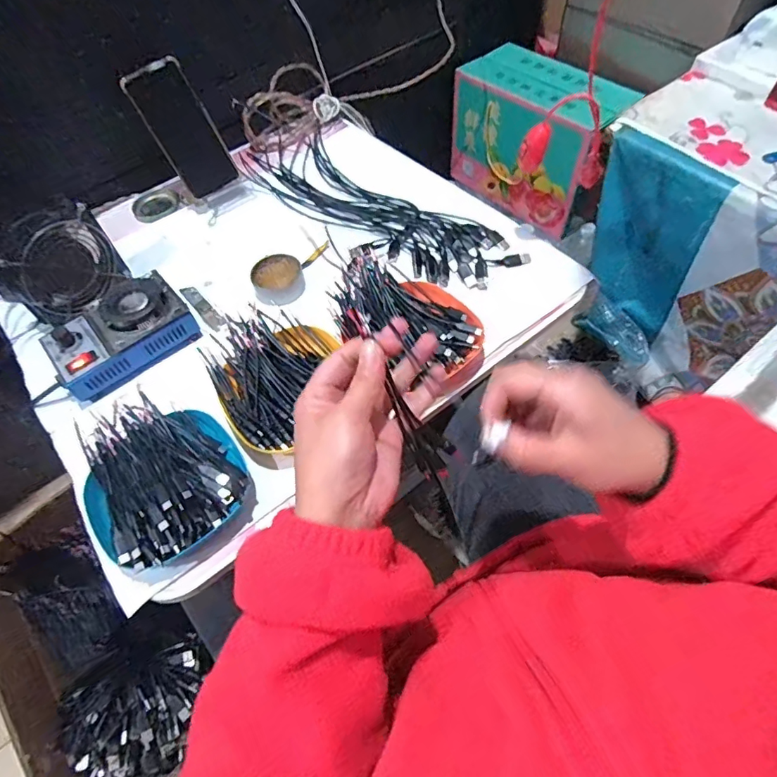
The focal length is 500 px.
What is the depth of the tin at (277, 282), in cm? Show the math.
Edges: (250, 280), (304, 280)
Actual size across the line of sight ≈ 6.8 cm
Apparent size = 304 − 250 = 54 px
Distance = focal length × actual size / apparent size = 500 × 6.8 / 54 = 63.0 cm
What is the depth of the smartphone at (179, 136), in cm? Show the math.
Edges: (144, 65), (218, 191)
Actual size across the line of sight ≈ 20.3 cm
Apparent size = √((218 − 144)² + (191 − 65)²) = 146 px
Distance = focal length × actual size / apparent size = 500 × 20.3 / 146 = 69.5 cm
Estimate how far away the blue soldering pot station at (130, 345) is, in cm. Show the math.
Edges: (58, 381), (186, 304)
Actual size across the line of sight ≈ 17.0 cm
Apparent size = √((186 − 58)² + (381 − 304)²) = 149 px
Distance = focal length × actual size / apparent size = 500 × 17.0 / 149 = 57.0 cm
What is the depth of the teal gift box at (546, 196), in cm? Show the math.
Edges: (454, 81), (587, 157)
Actual size across the line of sight ≈ 32.2 cm
Apparent size = √((587 − 454)² + (157 − 81)²) = 153 px
Distance = focal length × actual size / apparent size = 500 × 32.2 / 153 = 105.2 cm
